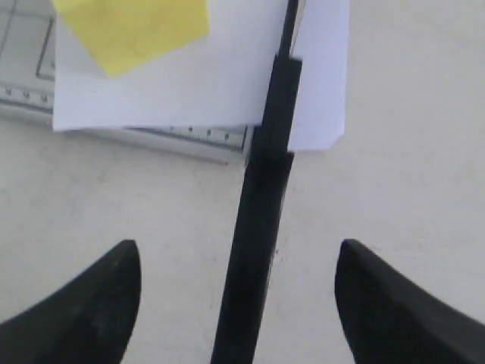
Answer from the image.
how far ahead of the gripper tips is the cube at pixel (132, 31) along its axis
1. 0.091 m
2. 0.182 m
1
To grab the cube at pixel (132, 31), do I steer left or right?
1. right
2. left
2
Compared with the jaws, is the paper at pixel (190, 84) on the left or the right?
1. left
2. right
1
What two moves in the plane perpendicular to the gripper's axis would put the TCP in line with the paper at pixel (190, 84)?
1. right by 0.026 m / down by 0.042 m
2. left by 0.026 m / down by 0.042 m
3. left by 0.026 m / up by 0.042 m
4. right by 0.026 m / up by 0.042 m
3
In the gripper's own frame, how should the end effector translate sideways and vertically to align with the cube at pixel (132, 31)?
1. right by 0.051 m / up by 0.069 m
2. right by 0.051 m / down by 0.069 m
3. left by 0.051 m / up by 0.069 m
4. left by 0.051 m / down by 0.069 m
3
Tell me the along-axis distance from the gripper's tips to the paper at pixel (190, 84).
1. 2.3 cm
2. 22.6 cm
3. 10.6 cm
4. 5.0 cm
3
